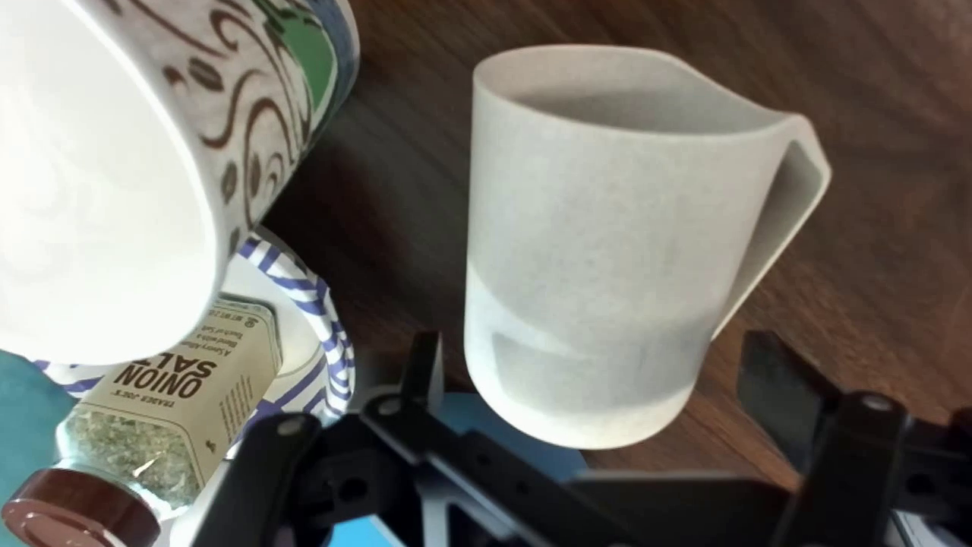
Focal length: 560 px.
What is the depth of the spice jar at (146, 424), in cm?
19.9
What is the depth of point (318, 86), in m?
0.144
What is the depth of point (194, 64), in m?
0.093
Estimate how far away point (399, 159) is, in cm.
20.5
